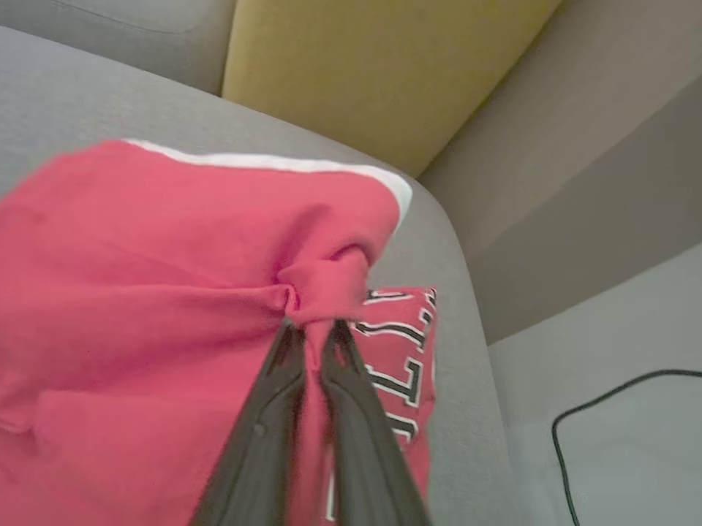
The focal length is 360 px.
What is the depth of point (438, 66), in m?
0.384
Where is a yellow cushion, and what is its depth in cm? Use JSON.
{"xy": [374, 71], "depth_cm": 39.0}
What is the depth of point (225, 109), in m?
0.360
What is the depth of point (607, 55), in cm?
31.8
